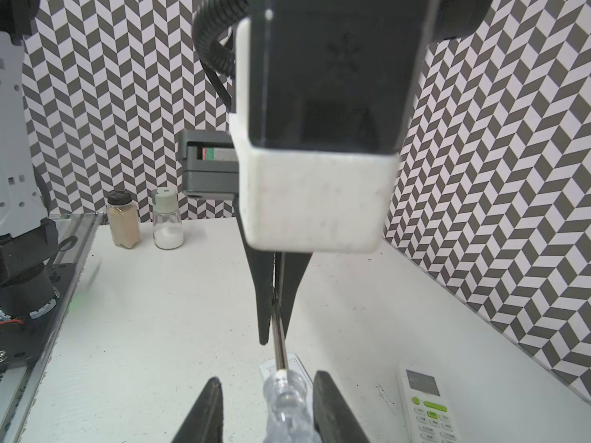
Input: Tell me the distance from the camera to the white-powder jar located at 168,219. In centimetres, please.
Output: 54.3 centimetres
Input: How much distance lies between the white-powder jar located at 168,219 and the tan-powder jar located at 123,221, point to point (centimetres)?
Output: 9.0 centimetres
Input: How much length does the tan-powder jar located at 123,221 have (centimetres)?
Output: 11.4 centimetres
